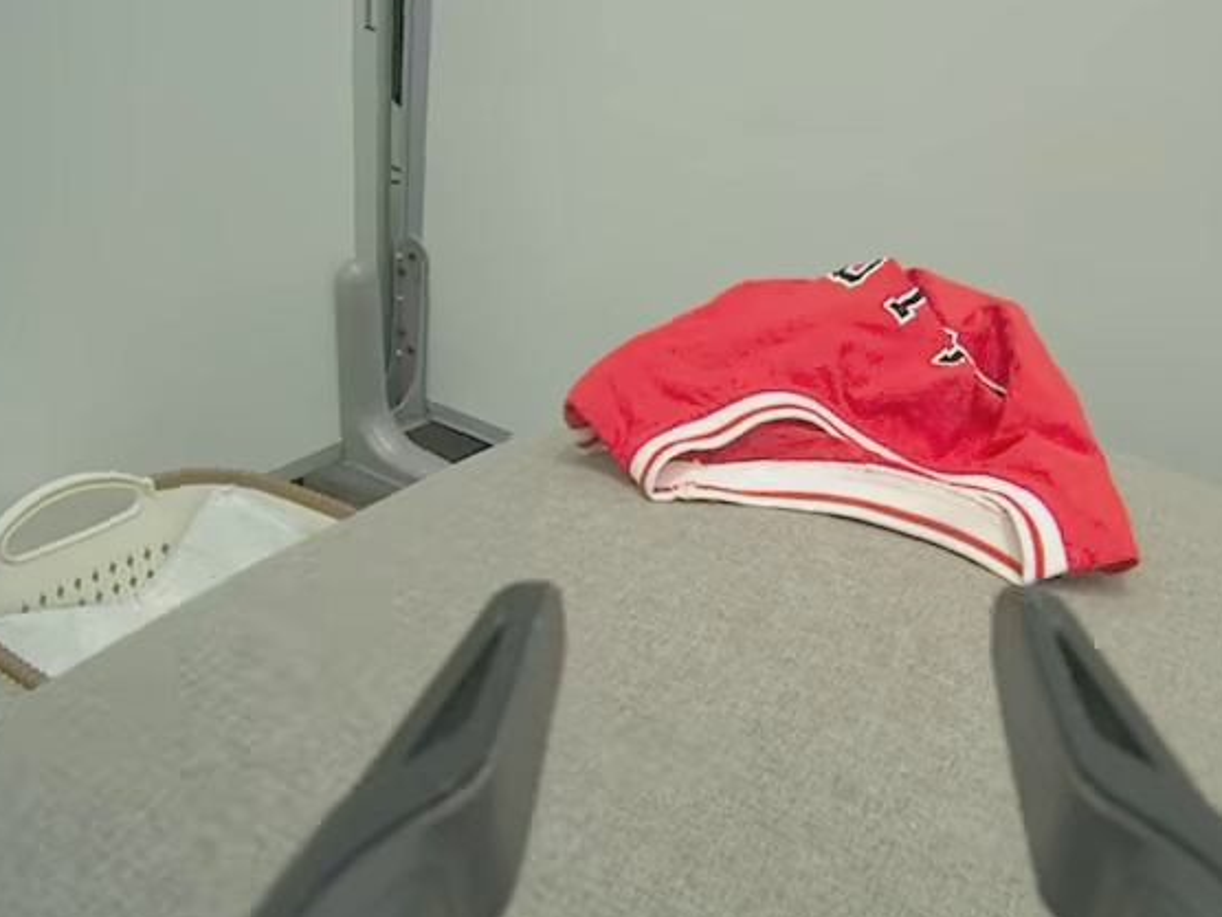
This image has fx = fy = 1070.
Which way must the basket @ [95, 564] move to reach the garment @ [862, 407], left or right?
Right.
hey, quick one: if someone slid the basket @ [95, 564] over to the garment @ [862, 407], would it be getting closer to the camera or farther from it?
Closer.
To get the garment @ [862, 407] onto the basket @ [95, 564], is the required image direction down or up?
Down.
